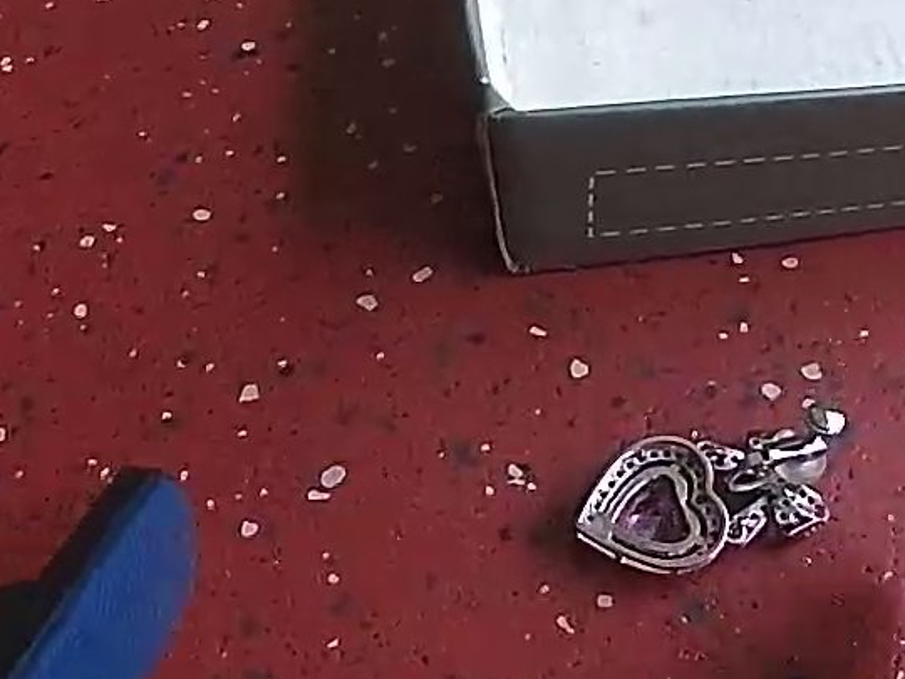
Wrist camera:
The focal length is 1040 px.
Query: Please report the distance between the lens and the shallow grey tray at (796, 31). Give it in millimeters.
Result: about 180 mm
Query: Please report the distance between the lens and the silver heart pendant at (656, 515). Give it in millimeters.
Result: about 129 mm
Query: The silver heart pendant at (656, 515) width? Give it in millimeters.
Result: about 18 mm
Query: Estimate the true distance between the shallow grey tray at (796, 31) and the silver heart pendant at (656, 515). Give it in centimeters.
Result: about 9.2 cm
